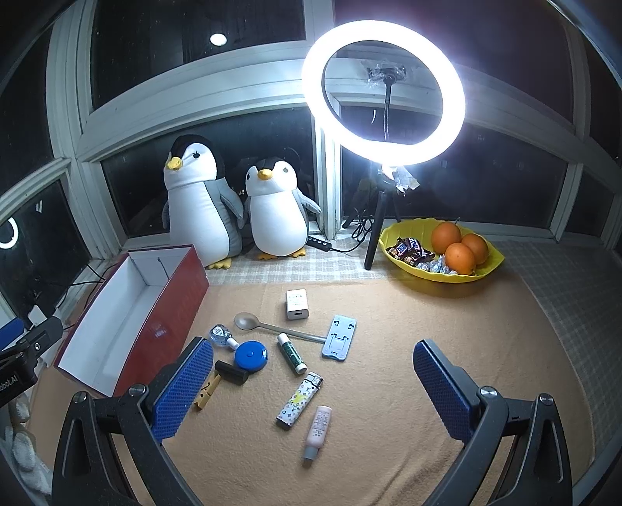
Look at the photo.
lens-to-spot at (x=404, y=122) distance: 42.7cm
the lighter at (x=299, y=400) camera depth: 28.0cm
the spot at (x=299, y=214) vs the spot at (x=456, y=304) nearer camera: the spot at (x=456, y=304)
